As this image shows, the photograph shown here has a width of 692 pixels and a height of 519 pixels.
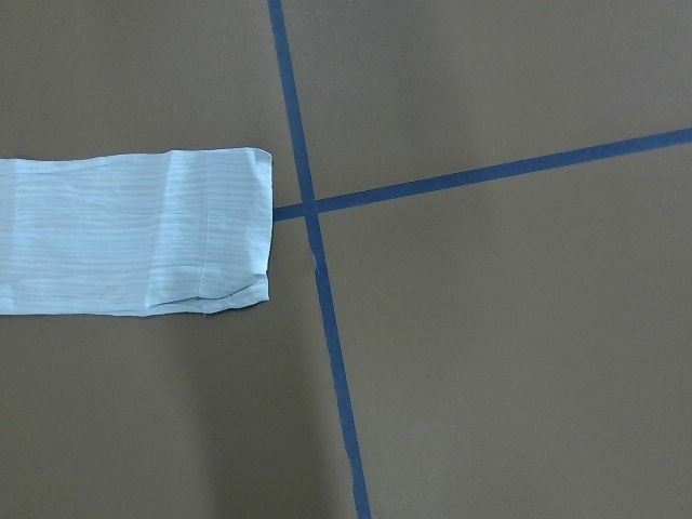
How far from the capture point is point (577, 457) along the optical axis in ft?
1.17

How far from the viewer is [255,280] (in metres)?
0.37

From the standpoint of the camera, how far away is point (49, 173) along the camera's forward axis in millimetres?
386

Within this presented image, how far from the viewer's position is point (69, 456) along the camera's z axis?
37.8cm

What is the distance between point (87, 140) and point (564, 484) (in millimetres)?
438

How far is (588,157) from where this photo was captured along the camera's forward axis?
1.196 ft

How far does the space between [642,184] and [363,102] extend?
21.2 centimetres

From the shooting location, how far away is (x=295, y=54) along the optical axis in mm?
379

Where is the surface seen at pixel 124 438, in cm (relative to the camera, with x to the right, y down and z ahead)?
(-16.8, 13.6, 37.7)

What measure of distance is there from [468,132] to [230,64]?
18.7 centimetres

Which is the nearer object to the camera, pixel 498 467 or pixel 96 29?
pixel 498 467

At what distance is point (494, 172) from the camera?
0.37 m

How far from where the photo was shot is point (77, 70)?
38.9cm

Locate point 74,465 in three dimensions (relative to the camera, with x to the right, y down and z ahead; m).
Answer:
(-0.207, 0.157, 0.378)

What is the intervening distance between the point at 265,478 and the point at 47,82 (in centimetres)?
34.8

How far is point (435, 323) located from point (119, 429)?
9.85 inches

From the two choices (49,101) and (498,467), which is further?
(49,101)

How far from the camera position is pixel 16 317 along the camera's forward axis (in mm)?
385

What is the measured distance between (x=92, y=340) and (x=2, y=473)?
0.12m

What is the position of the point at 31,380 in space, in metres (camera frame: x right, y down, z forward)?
(-0.242, 0.094, 0.382)
